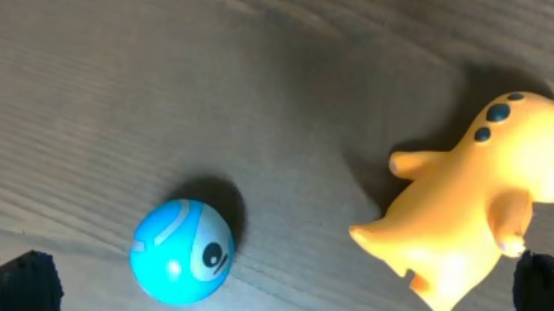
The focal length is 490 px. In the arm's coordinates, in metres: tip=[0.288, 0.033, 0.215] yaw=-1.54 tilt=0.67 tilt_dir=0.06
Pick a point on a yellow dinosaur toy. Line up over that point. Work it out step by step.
Yellow dinosaur toy: at (455, 220)
Where the gripper would land: (286, 233)
Error right in the picture ≈ 0.089 m
Error up in the picture ≈ 0.010 m
Picture right, in the arm's axes = (cos(yaw), sin(yaw)) = (cos(-1.54), sin(-1.54)) = (0.031, -1.000)
Picture up, in the arm's axes = (-sin(yaw), cos(yaw)) = (1.000, 0.031)
Move = error right · picture right + error up · picture up = 0.089 · (0.031, -1.000) + 0.010 · (1.000, 0.031) = (0.013, -0.089) m
New position = tip + move = (0.288, 0.033) + (0.013, -0.089) = (0.301, -0.056) m
Distance to move = √(0.013² + (-0.089)²) = 0.090 m
Lined up to begin with (within 0.02 m)? 0.090 ≥ 0.02, so no
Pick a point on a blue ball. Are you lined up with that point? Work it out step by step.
Blue ball: at (182, 248)
Where the gripper would land: (286, 233)
Error right in the picture ≈ -0.055 m
Error up in the picture ≈ -0.006 m
Picture right, in the arm's axes = (cos(yaw), sin(yaw)) = (cos(-1.54), sin(-1.54)) = (0.031, -1.000)
Picture up, in the arm's axes = (-sin(yaw), cos(yaw)) = (1.000, 0.031)
Move = error right · picture right + error up · picture up = -0.055 · (0.031, -1.000) + (-0.006) · (1.000, 0.031) = (-0.008, 0.055) m
New position = tip + move = (0.288, 0.033) + (-0.008, 0.055) = (0.280, 0.088) m
Distance to move = √((-0.008)² + 0.055²) = 0.056 m
Lined up (within 0.02 m)? 0.056 ≥ 0.02, so no
